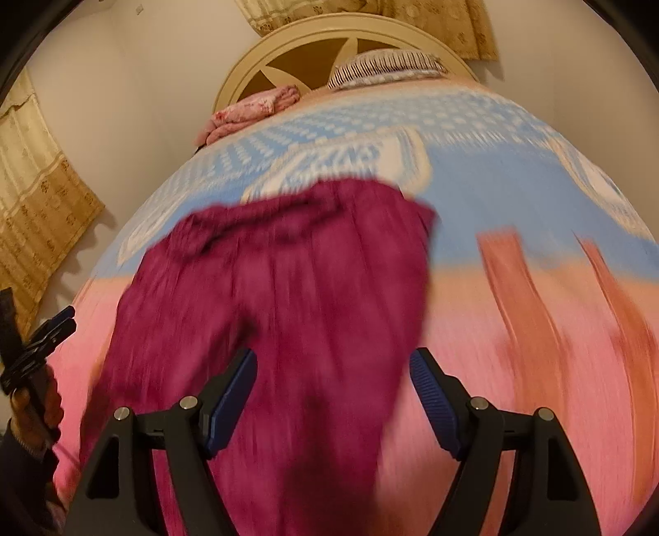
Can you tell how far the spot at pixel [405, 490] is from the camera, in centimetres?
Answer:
10.8cm
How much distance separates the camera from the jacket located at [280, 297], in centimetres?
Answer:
21.8cm
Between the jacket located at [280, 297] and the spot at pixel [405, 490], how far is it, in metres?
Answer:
0.179m
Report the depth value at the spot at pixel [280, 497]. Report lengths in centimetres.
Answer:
11.2cm
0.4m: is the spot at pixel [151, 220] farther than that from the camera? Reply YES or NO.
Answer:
YES
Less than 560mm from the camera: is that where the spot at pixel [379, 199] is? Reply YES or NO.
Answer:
YES
